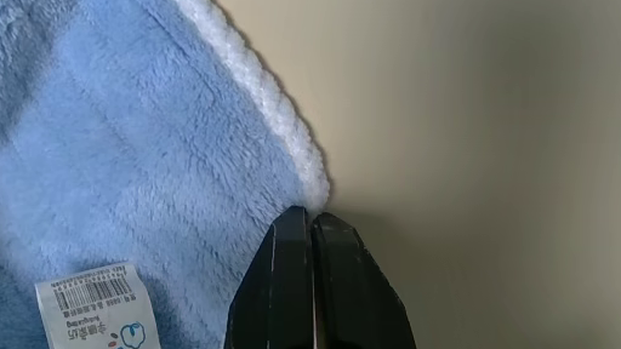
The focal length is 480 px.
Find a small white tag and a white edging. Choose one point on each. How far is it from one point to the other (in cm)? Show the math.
Small white tag: at (103, 327), depth: about 11.5 cm
White edging: at (240, 64), depth: about 11.4 cm
Difference across the image: about 7.1 cm
Depth difference = 11.5 - 11.4 = 0.1 cm
Straight-line distance = sqrt(difference across the image^2 + depth difference^2) = sqrt(7.1^2 + 0.1^2) = 7.1 cm
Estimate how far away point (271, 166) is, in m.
0.114
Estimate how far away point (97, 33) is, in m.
0.116
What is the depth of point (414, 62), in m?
0.118
